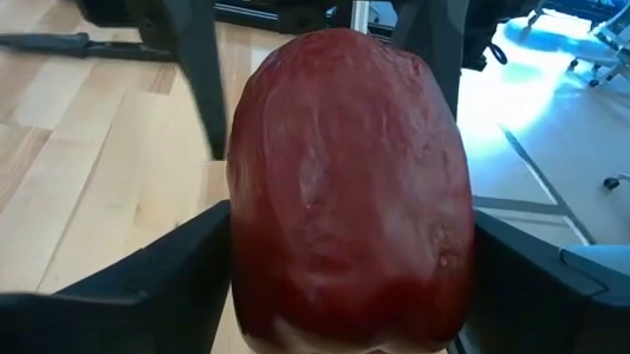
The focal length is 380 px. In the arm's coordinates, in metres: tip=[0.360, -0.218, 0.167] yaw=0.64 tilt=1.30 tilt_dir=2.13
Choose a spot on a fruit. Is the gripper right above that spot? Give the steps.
Fruit: pixel (349, 193)
Where the gripper would land: (345, 217)
Offset right in the picture ≈ -0.009 m
Offset up in the picture ≈ -0.021 m, ignoring height (the point only appears above the landing spot because of the viewpoint)
Picture right, in the arm's axes = (cos(yaw), sin(yaw)) = (cos(0.64), sin(0.64)) = (0.802, 0.597)
Picture up, in the arm's axes = (-sin(yaw), cos(yaw)) = (-0.597, 0.802)
Move = offset right · picture right + offset up · picture up = -0.009 · (0.802, 0.597) + (-0.021) · (-0.597, 0.802) = (0.005, -0.022) m
Goal = tip + move = (0.360, -0.218) + (0.005, -0.022) = (0.365, -0.240) m
Distance to move = √(0.005² + (-0.022)²) = 0.023 m
Lined up (within 0.02 m)? 0.023 ≥ 0.02, so no
